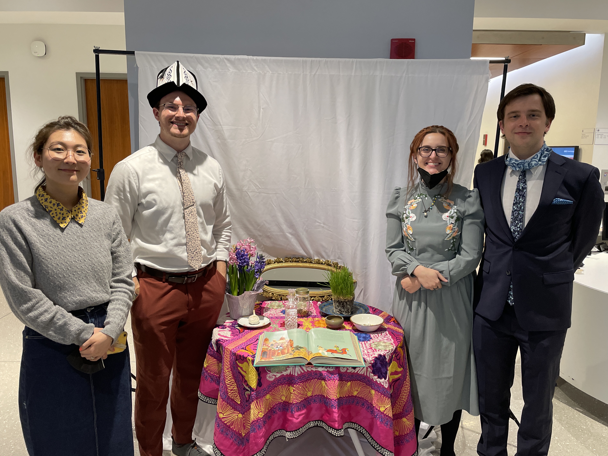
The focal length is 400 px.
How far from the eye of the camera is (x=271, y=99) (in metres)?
2.32

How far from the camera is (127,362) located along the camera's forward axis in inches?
61.3

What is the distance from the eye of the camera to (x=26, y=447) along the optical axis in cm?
215

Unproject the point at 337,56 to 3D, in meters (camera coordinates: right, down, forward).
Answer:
(0.21, -1.04, 2.41)

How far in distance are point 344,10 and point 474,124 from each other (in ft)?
3.34

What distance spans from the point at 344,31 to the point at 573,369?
8.73 feet

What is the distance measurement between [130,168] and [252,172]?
2.57ft

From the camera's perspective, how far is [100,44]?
5.59m

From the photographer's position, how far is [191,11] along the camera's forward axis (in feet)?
7.66

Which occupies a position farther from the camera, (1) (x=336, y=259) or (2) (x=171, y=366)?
(1) (x=336, y=259)

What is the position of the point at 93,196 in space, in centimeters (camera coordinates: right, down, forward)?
(-309, -47, 587)

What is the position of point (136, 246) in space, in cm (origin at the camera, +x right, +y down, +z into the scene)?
(-76, 8, 180)

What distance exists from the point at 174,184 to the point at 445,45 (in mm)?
1789

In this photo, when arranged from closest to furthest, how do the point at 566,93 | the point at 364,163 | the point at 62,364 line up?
the point at 62,364 → the point at 364,163 → the point at 566,93

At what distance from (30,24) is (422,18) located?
5.76 m

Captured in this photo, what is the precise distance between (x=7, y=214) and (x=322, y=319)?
1.43 meters

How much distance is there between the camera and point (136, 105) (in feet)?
7.93

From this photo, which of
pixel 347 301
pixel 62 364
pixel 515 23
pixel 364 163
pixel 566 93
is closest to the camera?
pixel 62 364

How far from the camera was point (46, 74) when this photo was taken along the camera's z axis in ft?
18.5

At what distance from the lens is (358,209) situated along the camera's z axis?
7.94 ft

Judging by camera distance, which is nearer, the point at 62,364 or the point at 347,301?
the point at 62,364

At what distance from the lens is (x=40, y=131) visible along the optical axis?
137 cm
